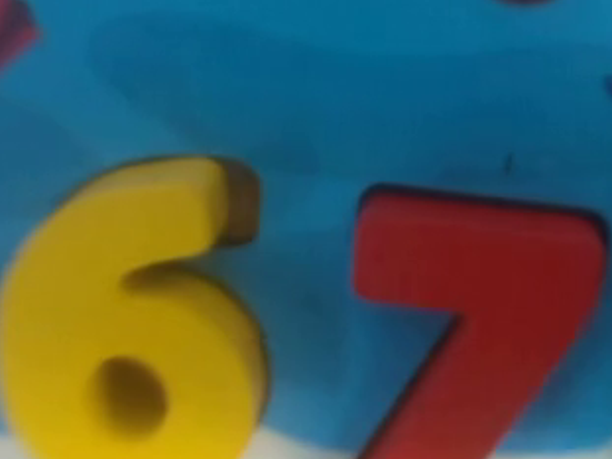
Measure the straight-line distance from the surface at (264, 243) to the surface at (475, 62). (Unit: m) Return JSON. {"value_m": 0.031}
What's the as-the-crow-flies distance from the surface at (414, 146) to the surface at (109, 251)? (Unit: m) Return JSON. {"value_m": 0.035}
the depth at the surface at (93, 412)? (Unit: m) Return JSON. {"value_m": 0.137}
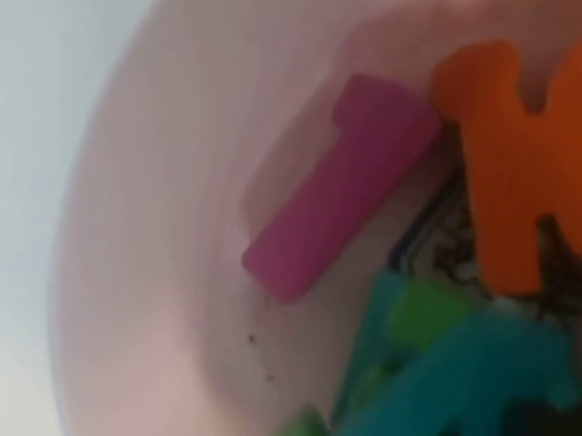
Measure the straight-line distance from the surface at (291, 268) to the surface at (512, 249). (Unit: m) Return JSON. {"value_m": 0.033}
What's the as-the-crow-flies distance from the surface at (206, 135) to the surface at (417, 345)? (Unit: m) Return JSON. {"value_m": 0.044}
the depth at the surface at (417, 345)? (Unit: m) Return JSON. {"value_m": 0.137}
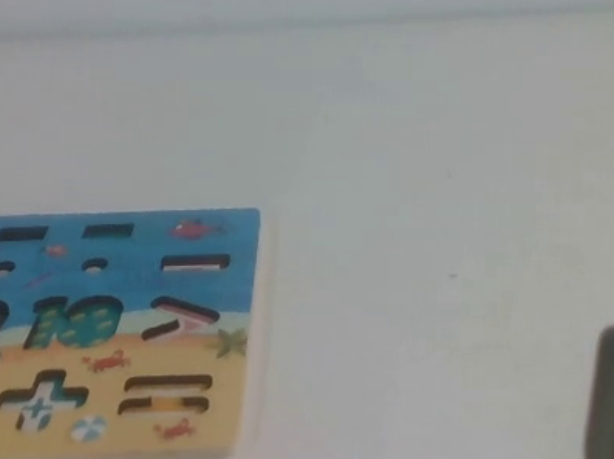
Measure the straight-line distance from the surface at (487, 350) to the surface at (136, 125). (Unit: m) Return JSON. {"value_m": 0.306}
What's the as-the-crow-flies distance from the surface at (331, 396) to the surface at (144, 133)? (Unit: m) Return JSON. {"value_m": 0.280}
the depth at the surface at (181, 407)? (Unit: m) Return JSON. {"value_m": 0.366}
